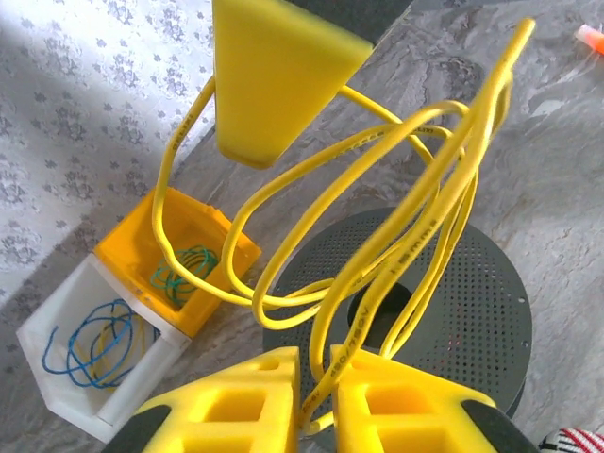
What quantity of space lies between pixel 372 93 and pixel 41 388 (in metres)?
0.54

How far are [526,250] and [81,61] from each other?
1.957 feet

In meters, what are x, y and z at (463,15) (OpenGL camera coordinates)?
(0.248, 0.333, -0.577)

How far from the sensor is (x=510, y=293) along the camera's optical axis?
0.823 ft

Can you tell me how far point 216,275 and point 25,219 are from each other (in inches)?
12.12

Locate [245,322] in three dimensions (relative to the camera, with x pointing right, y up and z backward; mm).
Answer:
(-66, -104, -405)

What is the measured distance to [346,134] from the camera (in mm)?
521

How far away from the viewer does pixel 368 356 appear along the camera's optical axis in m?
0.08

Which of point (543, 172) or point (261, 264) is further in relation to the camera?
point (261, 264)

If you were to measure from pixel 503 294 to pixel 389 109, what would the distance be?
339 mm

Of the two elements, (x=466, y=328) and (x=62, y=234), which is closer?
(x=466, y=328)

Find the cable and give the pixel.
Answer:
(396, 237)

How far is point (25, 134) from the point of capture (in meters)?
0.48

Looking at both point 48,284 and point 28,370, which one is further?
point 48,284

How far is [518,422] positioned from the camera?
262mm

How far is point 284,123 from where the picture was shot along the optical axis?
8.7cm

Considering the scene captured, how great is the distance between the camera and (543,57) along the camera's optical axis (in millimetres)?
458

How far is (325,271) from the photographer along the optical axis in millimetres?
320
